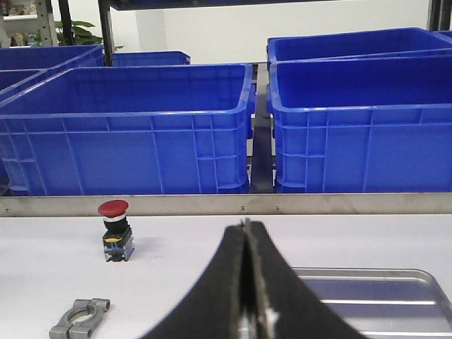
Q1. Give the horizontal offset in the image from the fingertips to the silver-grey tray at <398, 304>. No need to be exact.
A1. 0.16 m right.

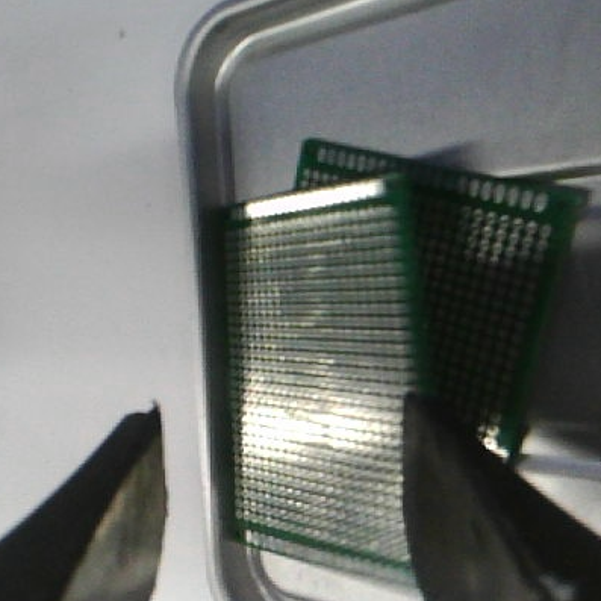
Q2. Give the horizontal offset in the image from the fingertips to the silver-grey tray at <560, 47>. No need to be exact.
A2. 0.05 m right.

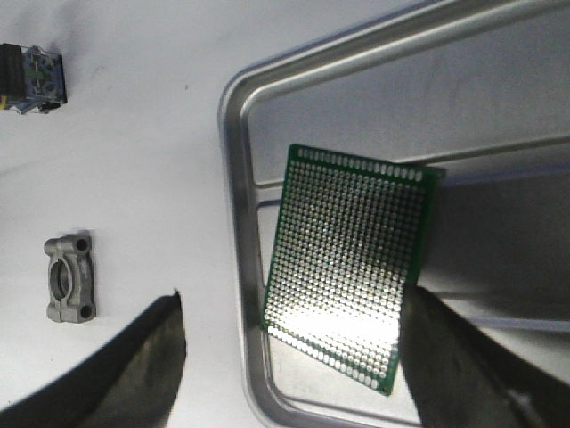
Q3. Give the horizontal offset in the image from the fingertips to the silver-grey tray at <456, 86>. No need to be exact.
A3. 0.05 m right.

